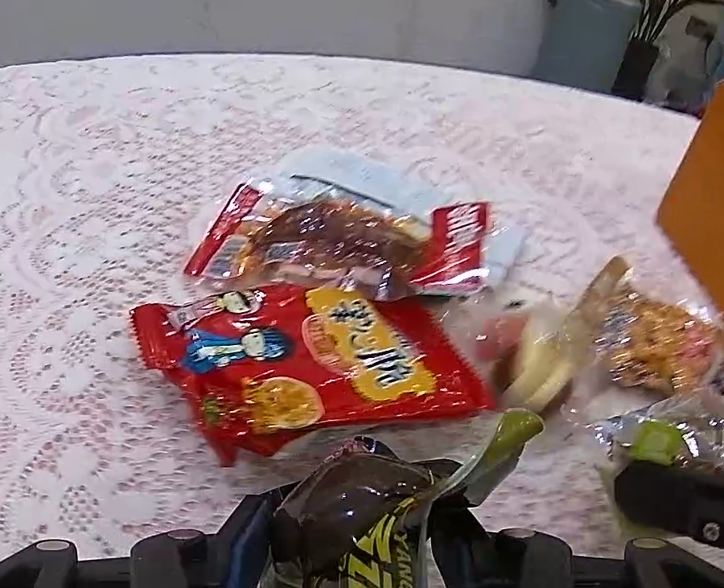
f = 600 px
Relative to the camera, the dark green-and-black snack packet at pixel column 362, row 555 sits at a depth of 109 mm.
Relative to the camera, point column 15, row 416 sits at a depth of 198 mm.
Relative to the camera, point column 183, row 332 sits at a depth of 210 mm.
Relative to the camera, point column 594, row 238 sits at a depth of 354 mm.
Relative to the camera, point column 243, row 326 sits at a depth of 216 mm.
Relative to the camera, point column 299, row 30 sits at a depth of 1526 mm.
